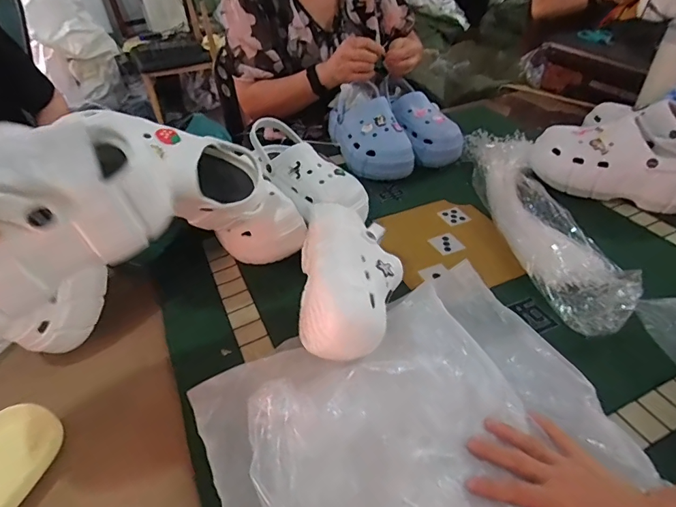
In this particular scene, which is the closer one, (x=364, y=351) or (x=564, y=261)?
(x=364, y=351)

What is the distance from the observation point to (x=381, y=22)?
111.1 cm

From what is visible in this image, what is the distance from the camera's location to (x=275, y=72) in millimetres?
1019

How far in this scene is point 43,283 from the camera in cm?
32.1

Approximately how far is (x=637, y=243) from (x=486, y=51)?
107.4 cm

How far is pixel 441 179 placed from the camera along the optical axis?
86.9 centimetres

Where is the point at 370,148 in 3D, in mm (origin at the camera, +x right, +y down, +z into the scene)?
(62, -202, 812)

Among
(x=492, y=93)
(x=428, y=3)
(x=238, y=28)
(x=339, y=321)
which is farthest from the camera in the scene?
(x=428, y=3)

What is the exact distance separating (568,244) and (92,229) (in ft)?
1.932

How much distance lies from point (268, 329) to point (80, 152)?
330 millimetres

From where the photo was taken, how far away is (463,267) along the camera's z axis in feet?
1.901

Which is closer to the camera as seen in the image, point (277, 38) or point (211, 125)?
point (211, 125)

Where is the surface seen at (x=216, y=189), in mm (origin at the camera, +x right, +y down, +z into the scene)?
(-146, -77, 508)

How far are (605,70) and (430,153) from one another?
724mm

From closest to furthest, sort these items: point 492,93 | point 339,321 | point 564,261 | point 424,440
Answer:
point 424,440
point 339,321
point 564,261
point 492,93

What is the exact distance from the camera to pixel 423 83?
4.544 ft

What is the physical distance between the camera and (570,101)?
1221mm

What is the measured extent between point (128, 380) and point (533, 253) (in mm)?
590

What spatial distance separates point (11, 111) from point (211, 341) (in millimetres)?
872

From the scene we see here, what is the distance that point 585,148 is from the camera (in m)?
0.760

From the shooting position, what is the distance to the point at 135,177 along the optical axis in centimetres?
33.1

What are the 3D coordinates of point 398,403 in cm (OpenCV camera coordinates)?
(5.8, 14.6, 41.0)

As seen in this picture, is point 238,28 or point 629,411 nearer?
point 629,411
